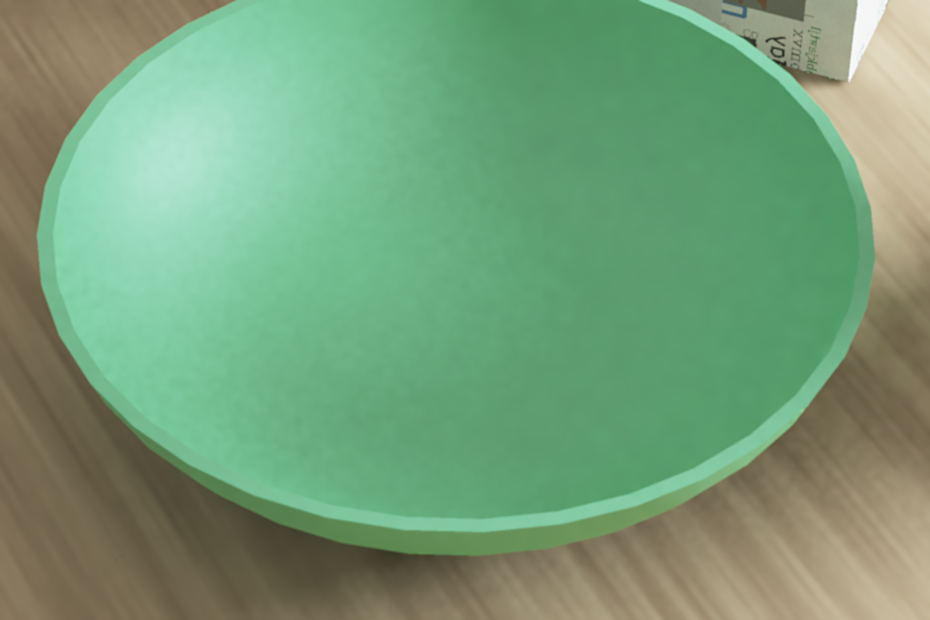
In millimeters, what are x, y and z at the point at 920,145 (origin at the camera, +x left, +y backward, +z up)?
(-97, -742, 35)

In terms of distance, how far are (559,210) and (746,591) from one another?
0.344 ft

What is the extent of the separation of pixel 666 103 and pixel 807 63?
0.171 feet

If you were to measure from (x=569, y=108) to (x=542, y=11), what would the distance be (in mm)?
21

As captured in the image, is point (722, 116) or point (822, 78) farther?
point (822, 78)

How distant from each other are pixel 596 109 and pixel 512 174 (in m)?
0.02

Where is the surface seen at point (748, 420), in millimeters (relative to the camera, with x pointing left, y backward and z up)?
(-53, -657, -21)

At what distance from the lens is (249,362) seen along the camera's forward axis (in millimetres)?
687

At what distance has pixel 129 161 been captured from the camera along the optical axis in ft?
2.28

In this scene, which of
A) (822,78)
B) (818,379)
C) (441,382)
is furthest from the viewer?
(822,78)

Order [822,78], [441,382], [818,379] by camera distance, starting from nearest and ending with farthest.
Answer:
[818,379] < [441,382] < [822,78]

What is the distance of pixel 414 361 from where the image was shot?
68.8 centimetres

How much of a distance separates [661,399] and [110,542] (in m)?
0.11

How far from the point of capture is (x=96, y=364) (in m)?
0.64

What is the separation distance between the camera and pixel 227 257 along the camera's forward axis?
70.3cm

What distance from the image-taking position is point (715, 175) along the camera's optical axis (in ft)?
2.32

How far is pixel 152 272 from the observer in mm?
690

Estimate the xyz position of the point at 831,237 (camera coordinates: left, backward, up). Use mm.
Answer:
(-71, -678, 14)

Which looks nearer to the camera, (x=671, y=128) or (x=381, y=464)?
(x=381, y=464)

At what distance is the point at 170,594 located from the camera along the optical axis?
649 mm

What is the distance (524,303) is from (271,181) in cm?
5.9

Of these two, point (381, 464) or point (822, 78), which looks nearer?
point (381, 464)

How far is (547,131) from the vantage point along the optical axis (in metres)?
0.72
